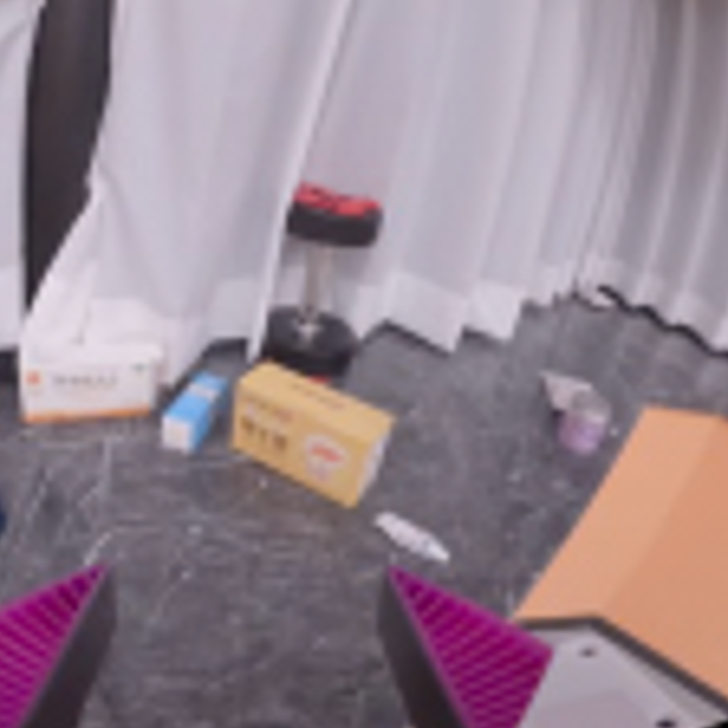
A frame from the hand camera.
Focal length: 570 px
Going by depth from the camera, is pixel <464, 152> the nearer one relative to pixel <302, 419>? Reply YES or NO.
NO

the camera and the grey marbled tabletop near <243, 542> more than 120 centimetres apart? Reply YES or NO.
NO

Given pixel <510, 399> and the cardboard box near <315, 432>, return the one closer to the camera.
That would be the cardboard box near <315, 432>.

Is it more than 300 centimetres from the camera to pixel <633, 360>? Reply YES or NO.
NO

